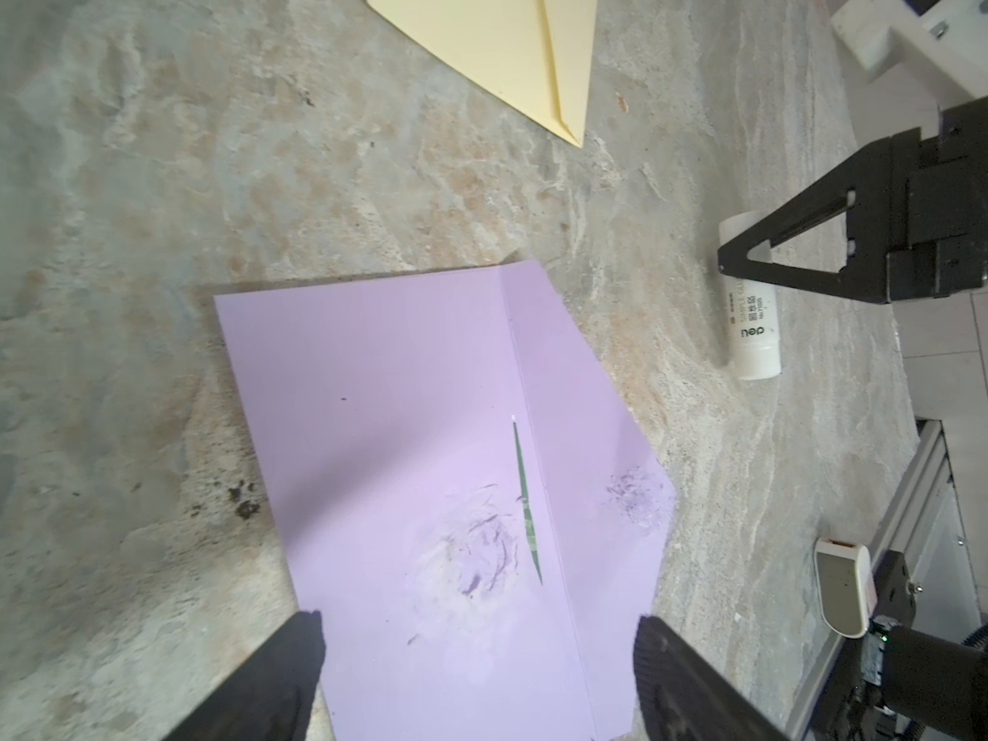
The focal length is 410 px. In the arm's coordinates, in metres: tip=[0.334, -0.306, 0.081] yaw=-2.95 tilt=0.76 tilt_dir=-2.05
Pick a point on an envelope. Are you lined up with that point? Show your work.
Envelope: pixel (515, 44)
Going straight down, the gripper lands at: (380, 561)
Gap right in the image: about 0.055 m
Gap up in the image: about 0.211 m
Image right, in the arm's axes = (cos(yaw), sin(yaw)) = (cos(-2.95), sin(-2.95)) = (-0.982, -0.190)
Image up, in the arm's axes = (-sin(yaw), cos(yaw)) = (0.190, -0.982)
Move = gap right * image right + gap up * image up = 0.055 * (-0.982, -0.190) + 0.211 * (0.190, -0.982) = (-0.014, -0.218) m
Target = tip + move = (0.334, -0.306) + (-0.014, -0.218) = (0.320, -0.524) m
Length of the move = sqrt((-0.014)^2 + (-0.218)^2) = 0.218 m
Lined up (within 0.02 m)? 0.218 >= 0.02, so no
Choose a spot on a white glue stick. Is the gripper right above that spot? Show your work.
White glue stick: pixel (754, 328)
Going straight down, the gripper lands at: (380, 561)
Gap right in the image: about 0.238 m
Gap up in the image: about 0.108 m
Image right, in the arm's axes = (cos(yaw), sin(yaw)) = (cos(-2.95), sin(-2.95)) = (-0.982, -0.190)
Image up, in the arm's axes = (-sin(yaw), cos(yaw)) = (0.190, -0.982)
Move = gap right * image right + gap up * image up = 0.238 * (-0.982, -0.190) + 0.108 * (0.190, -0.982) = (-0.213, -0.151) m
Target = tip + move = (0.334, -0.306) + (-0.213, -0.151) = (0.121, -0.457) m
Length of the move = sqrt((-0.213)^2 + (-0.151)^2) = 0.261 m
Lined up (within 0.02 m)? 0.261 >= 0.02, so no
